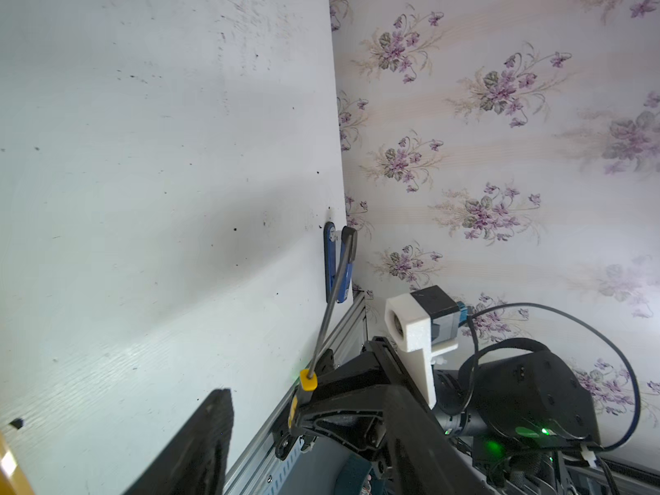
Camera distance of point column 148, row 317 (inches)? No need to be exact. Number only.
10

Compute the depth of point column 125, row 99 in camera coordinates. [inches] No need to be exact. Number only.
9

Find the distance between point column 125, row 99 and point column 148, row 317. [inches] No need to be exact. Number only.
7

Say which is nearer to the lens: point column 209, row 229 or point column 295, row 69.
point column 209, row 229

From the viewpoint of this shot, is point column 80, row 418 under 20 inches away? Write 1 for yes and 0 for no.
1

